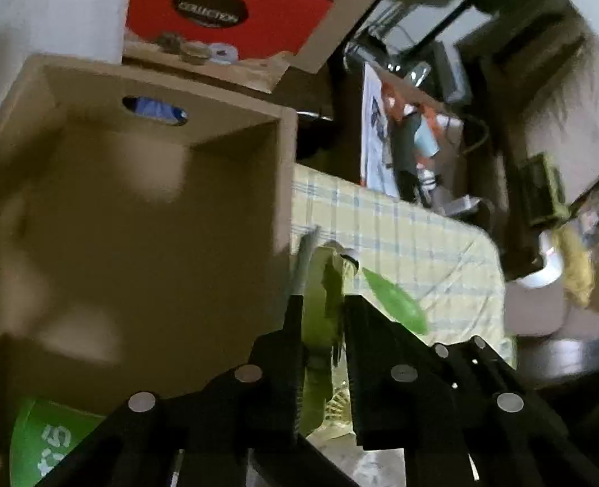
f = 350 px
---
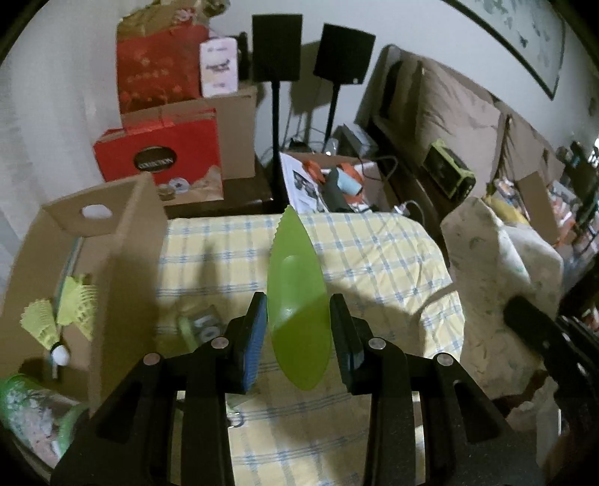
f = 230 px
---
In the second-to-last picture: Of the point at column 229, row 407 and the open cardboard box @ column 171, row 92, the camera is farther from the open cardboard box @ column 171, row 92.
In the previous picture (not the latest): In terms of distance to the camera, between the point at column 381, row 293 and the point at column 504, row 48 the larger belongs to the point at column 504, row 48.
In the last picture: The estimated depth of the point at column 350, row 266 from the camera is 29.1 cm.
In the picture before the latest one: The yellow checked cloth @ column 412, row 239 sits 41.8 cm from the camera.
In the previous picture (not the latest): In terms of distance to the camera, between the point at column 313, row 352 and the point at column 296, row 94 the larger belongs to the point at column 296, row 94.
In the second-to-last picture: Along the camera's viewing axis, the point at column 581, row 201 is 103.0 cm out.
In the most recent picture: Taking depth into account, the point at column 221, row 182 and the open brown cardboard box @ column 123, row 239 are 43.0 cm apart.
